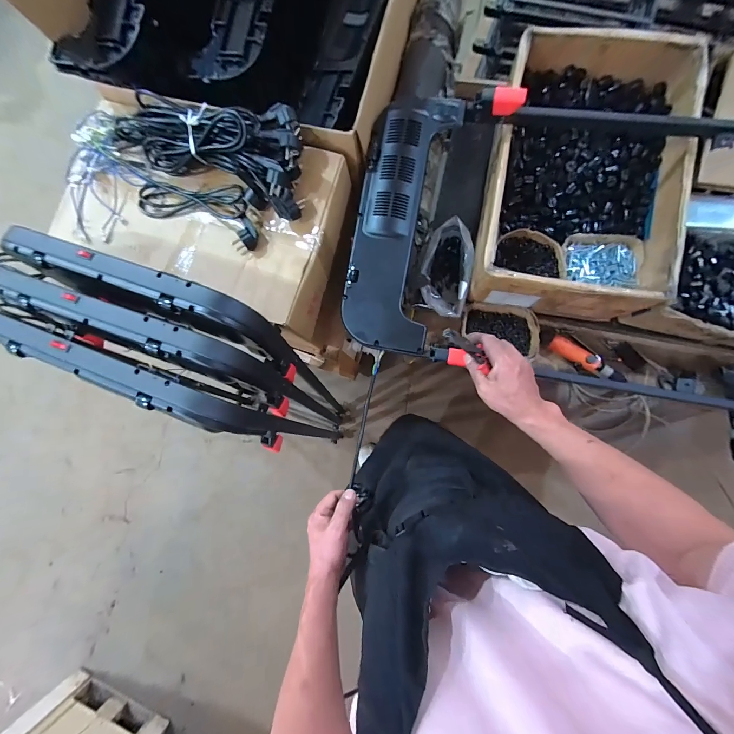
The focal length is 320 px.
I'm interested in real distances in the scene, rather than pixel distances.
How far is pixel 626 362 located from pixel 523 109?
65.7 centimetres

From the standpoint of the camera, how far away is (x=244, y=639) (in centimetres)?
159.9

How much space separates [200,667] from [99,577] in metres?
0.66

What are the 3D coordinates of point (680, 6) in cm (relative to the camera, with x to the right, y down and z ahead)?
(137.8, -158.5, 139.3)

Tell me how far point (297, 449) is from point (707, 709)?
1.58 metres

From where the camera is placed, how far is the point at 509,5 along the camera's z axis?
1138 millimetres

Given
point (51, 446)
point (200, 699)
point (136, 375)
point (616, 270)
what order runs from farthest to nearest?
point (51, 446)
point (200, 699)
point (616, 270)
point (136, 375)

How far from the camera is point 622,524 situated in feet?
1.31

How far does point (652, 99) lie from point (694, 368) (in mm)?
627

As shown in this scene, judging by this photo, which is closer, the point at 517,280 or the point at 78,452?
the point at 517,280

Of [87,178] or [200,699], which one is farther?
[200,699]

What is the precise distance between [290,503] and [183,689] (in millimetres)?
947

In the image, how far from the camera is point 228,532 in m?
1.69

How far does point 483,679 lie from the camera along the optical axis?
235 millimetres

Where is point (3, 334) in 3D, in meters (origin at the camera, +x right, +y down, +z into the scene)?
(-0.559, -0.050, 0.487)

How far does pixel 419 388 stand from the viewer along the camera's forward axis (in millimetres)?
1474

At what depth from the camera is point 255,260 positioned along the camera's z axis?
60.2cm

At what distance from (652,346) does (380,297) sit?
69.1 centimetres

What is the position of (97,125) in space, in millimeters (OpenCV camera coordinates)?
(-542, -486, 639)

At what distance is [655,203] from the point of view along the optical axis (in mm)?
678

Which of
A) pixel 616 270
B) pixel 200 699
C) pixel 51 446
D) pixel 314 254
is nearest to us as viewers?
pixel 314 254

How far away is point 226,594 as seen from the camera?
1645 millimetres

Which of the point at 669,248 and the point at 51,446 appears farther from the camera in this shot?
the point at 51,446
